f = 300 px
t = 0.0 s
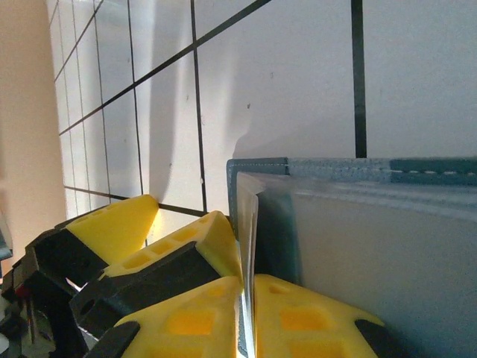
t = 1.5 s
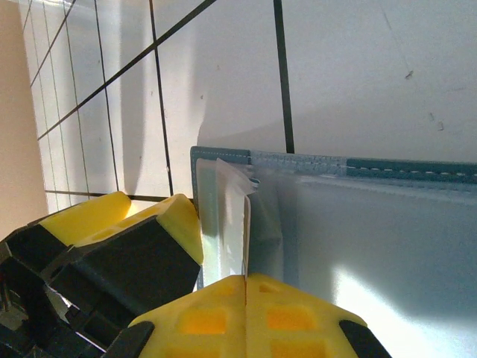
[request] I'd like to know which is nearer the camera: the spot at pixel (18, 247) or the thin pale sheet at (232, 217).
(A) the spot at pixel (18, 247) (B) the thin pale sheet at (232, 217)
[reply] (B) the thin pale sheet at (232, 217)
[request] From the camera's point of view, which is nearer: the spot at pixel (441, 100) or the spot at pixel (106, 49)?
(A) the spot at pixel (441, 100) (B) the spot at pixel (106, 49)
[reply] (A) the spot at pixel (441, 100)
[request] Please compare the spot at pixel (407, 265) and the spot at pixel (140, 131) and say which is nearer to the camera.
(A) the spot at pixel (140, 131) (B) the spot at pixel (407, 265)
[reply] (B) the spot at pixel (407, 265)
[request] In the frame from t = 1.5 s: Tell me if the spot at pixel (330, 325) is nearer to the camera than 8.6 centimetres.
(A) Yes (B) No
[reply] (A) Yes
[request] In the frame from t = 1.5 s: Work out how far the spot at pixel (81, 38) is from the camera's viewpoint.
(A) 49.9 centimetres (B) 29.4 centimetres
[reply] (B) 29.4 centimetres
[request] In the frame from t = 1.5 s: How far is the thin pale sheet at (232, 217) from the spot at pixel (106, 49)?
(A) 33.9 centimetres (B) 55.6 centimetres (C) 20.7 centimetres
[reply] (C) 20.7 centimetres
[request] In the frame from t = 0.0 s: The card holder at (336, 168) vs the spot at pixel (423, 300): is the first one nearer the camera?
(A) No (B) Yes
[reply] (A) No
